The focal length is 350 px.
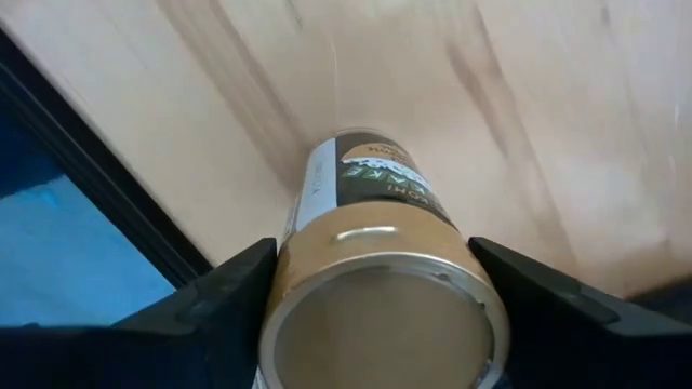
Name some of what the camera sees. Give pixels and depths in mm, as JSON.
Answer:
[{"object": "tan-lidded jar", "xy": [372, 269], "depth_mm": 70}]

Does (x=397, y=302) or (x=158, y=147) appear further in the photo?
(x=158, y=147)

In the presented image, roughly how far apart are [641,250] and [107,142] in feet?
0.964

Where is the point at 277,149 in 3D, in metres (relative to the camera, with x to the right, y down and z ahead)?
(-0.033, -0.023, 0.178)

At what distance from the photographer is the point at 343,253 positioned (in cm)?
7.0

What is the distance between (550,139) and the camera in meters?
0.171

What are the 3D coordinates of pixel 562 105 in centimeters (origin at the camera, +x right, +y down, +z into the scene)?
(10.3, -4.2, 16.4)

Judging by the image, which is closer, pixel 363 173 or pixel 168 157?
pixel 363 173

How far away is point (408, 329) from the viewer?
7.4cm

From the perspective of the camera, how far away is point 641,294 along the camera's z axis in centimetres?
20.9

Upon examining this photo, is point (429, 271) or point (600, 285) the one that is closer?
point (429, 271)

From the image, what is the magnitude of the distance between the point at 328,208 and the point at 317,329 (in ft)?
0.099

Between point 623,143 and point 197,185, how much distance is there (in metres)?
0.216

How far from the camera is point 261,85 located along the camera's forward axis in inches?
6.48

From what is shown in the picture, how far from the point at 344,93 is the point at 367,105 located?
12 millimetres

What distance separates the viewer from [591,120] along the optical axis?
16.7 centimetres

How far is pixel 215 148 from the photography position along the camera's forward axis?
178 mm

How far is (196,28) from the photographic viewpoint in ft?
0.508
